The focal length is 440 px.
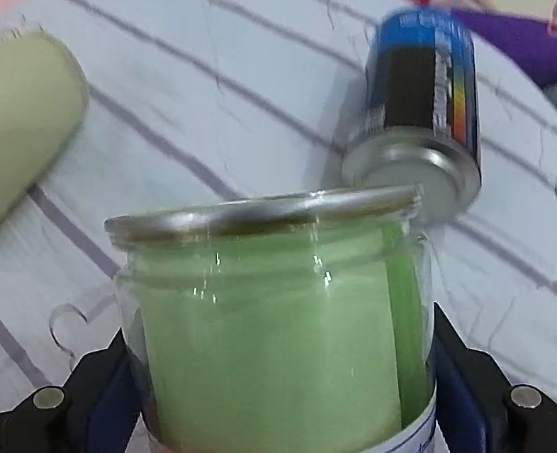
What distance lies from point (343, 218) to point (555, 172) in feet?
0.778

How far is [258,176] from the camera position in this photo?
0.221 meters

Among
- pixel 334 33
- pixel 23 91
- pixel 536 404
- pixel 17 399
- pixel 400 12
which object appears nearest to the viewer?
pixel 536 404

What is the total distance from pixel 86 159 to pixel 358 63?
184mm

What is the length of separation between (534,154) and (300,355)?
0.248 m

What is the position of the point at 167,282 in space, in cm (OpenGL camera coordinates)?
(-1.9, -1.0, -7.5)

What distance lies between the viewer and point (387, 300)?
3.04 inches

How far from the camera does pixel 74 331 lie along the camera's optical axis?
0.562ft

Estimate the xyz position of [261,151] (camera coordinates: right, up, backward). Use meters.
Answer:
(-0.009, 0.040, -0.229)

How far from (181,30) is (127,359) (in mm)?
256

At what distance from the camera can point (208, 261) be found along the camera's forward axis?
0.072m

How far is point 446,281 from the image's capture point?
0.197 m

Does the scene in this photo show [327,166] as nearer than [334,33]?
Yes

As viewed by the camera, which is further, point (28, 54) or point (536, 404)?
point (28, 54)

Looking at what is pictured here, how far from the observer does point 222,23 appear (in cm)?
29.0

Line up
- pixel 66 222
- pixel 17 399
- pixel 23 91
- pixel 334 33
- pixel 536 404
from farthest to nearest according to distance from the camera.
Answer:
pixel 334 33, pixel 66 222, pixel 23 91, pixel 17 399, pixel 536 404

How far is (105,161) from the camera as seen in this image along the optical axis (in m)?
0.219

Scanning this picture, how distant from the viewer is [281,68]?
0.267 meters

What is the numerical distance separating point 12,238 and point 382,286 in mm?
191

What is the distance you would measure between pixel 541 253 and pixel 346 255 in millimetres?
187

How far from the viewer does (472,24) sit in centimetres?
57.7

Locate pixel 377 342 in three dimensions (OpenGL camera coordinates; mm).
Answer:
(18, -21, -75)

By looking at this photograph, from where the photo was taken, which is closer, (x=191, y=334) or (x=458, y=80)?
(x=191, y=334)
